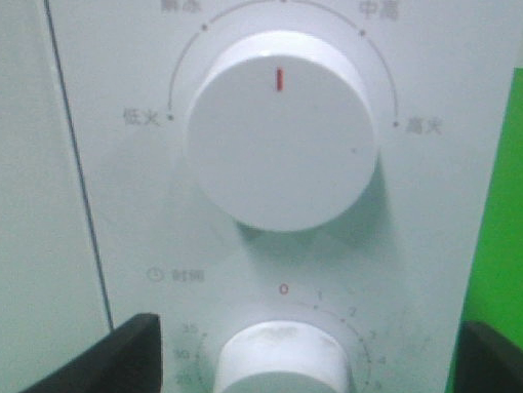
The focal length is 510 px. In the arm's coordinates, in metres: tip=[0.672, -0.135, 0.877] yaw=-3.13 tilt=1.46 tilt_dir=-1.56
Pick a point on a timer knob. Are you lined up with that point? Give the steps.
Timer knob: pixel (282, 388)
Where the gripper would land if lowered straight down: (315, 352)
Gap right in the image ≈ -0.008 m
Gap up in the image ≈ -0.001 m
Image right, in the arm's axes = (cos(yaw), sin(yaw)) = (cos(-3.13), sin(-3.13)) = (-1.000, -0.012)
Image up, in the arm's axes = (-sin(yaw), cos(yaw)) = (0.012, -1.000)
Move = gap right * image right + gap up * image up = -0.008 * (-1.000, -0.012) + (-0.001) * (0.012, -1.000) = (0.008, 0.001) m
Target = tip + move = (0.672, -0.135) + (0.008, 0.001) = (0.680, -0.134) m
Distance to move = sqrt(0.008^2 + 0.001^2) = 0.008 m
Lined up (within 0.02 m)? 0.008 < 0.02, so yes
